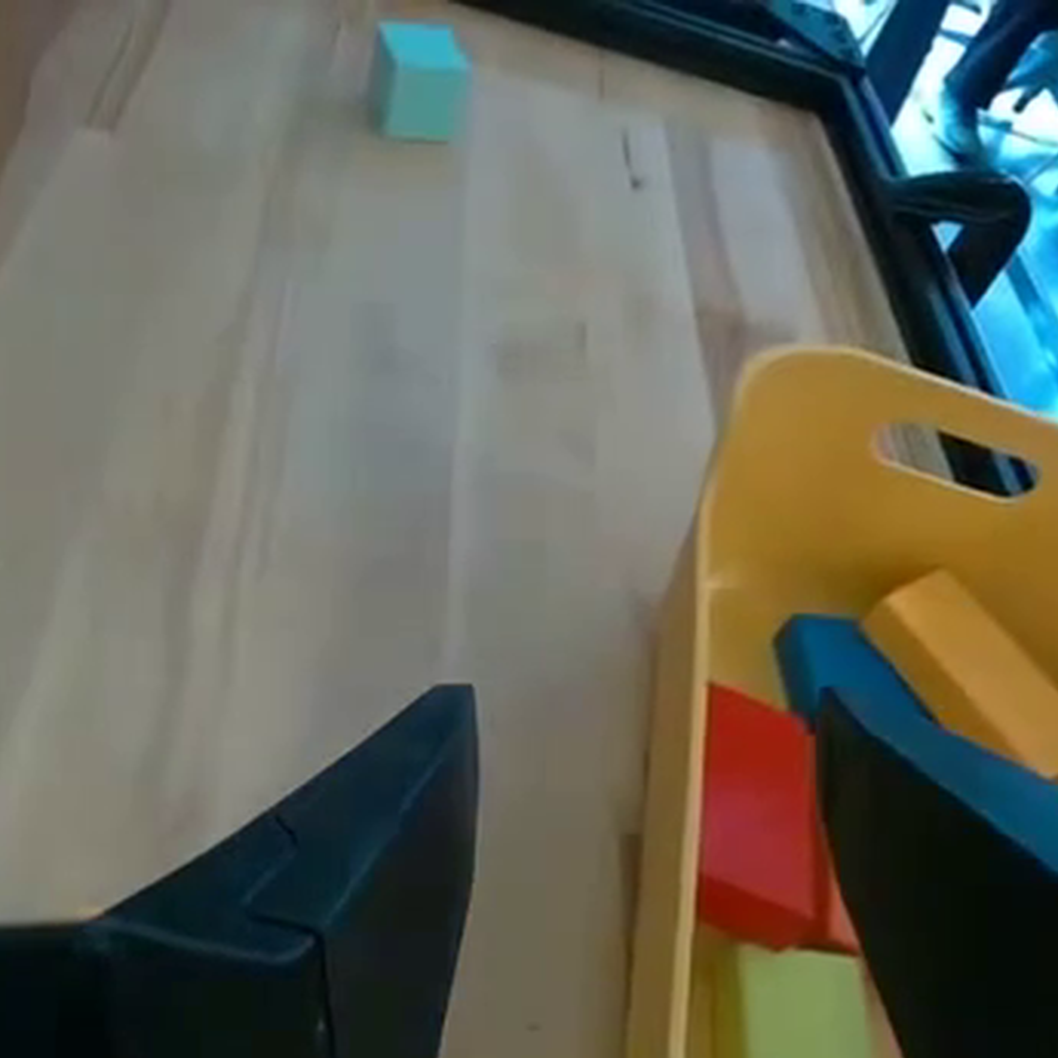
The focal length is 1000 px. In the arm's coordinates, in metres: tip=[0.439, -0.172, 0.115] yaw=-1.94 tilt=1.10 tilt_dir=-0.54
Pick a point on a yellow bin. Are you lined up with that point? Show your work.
Yellow bin: pixel (1007, 617)
Where the gripper would land if lowered straight down: (419, 1028)
Offset right in the picture ≈ 0.149 m
Offset up in the picture ≈ 0.113 m
Picture right, in the arm's axes = (cos(yaw), sin(yaw)) = (cos(-1.94), sin(-1.94)) = (-0.361, -0.933)
Picture up, in the arm's axes = (-sin(yaw), cos(yaw)) = (0.933, -0.361)
Move = offset right × picture right + offset up × picture up = 0.149 × (-0.361, -0.933) + 0.113 × (0.933, -0.361) = (0.052, -0.180) m
Goal = tip + move = (0.439, -0.172) + (0.052, -0.180) = (0.491, -0.352) m
Length of the move = √(0.052² + (-0.180)²) = 0.187 m
Lined up (within 0.02 m)? 0.187 ≥ 0.02, so no
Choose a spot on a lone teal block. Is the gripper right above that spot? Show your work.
Lone teal block: pixel (418, 78)
Where the gripper would land if lowered straight down: (419, 1028)
Offset right in the picture ≈ -0.041 m
Offset up in the picture ≈ 0.317 m
Picture right, in the arm's axes = (cos(yaw), sin(yaw)) = (cos(-1.94), sin(-1.94)) = (-0.361, -0.933)
Picture up, in the arm's axes = (-sin(yaw), cos(yaw)) = (0.933, -0.361)
Move = offset right × picture right + offset up × picture up = -0.041 × (-0.361, -0.933) + 0.317 × (0.933, -0.361) = (0.311, -0.076) m
Goal = tip + move = (0.439, -0.172) + (0.311, -0.076) = (0.750, -0.248) m
Length of the move = √(0.311² + (-0.076)²) = 0.320 m
Lined up (within 0.02 m)? 0.320 ≥ 0.02, so no
